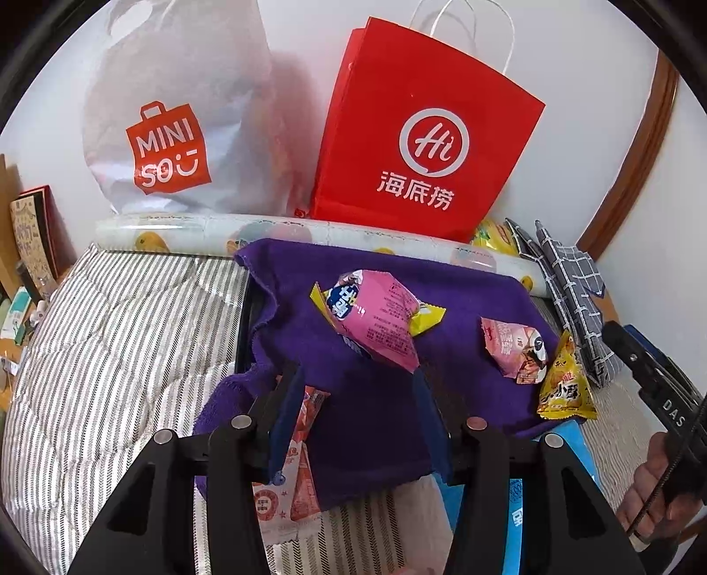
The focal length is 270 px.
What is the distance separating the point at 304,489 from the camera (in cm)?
9.2

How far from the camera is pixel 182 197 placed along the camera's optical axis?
0.718ft

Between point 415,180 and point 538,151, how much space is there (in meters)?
0.311

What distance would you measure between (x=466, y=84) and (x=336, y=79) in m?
0.170

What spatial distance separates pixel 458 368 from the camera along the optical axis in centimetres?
23.7

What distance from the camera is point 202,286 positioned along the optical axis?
0.744 feet

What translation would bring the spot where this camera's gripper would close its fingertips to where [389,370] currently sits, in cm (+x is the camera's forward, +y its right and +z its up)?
(8.6, 2.5, -2.2)

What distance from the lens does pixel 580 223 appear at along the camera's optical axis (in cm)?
50.3

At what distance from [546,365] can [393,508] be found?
199mm

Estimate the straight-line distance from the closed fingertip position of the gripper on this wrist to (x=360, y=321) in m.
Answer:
0.057

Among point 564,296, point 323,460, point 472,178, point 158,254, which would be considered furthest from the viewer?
point 564,296

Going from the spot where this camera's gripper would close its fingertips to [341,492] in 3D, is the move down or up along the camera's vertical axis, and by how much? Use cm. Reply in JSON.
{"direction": "down", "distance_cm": 6.5}

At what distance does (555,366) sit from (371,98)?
319 mm

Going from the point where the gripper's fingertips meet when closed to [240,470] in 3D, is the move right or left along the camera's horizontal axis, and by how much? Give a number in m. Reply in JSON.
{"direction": "left", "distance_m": 0.030}

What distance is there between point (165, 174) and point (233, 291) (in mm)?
142

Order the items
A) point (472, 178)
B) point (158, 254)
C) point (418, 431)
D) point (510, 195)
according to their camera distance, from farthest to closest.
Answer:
point (510, 195) → point (472, 178) → point (158, 254) → point (418, 431)

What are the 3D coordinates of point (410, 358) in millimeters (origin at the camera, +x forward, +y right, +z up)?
(167, 33, -36)

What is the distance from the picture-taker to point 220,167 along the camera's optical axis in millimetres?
210

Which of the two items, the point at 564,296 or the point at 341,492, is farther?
the point at 564,296

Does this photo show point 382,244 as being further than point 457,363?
Yes

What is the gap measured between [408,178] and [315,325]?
0.652 ft

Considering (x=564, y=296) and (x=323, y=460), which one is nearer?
(x=323, y=460)

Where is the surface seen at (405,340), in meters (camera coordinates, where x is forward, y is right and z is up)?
(0.173, 0.030, -0.026)

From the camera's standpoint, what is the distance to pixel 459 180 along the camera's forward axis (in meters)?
0.293

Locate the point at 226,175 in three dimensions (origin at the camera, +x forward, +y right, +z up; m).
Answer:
(0.219, -0.128, 0.120)

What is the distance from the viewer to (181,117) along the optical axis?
0.161 meters

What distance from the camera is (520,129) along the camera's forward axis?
236mm
